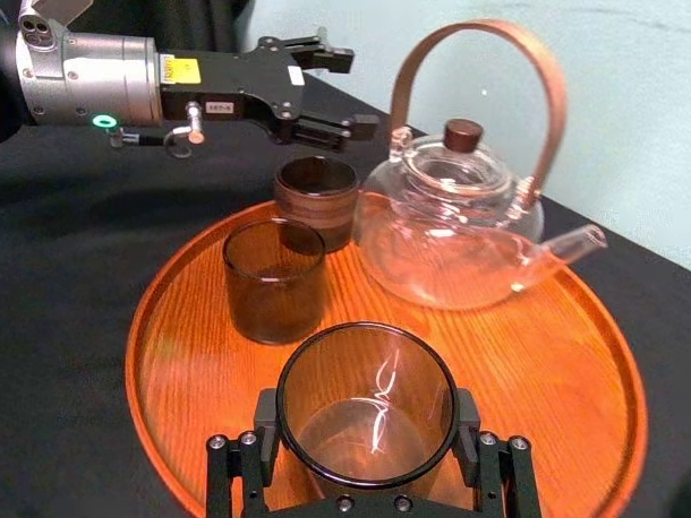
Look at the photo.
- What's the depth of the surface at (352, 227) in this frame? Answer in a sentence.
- Looking through the camera, the surface at (352, 227) is about 14.8 inches away.
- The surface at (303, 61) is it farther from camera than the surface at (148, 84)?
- Yes
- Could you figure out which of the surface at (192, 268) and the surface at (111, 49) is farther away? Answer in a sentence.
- Comparing the surface at (192, 268) with the surface at (111, 49), the object at greater depth is the surface at (192, 268).
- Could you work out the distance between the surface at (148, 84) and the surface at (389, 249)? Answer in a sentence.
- The actual distance between the surface at (148, 84) and the surface at (389, 249) is close to 7.6 inches.
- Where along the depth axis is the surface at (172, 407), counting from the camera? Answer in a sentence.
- Looking through the camera, the surface at (172, 407) is about 10.1 inches away.
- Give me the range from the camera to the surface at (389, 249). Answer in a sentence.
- The z-distance from the camera to the surface at (389, 249) is 12.9 inches.
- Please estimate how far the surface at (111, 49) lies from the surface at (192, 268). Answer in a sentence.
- The actual distance between the surface at (111, 49) and the surface at (192, 268) is close to 6.3 inches.
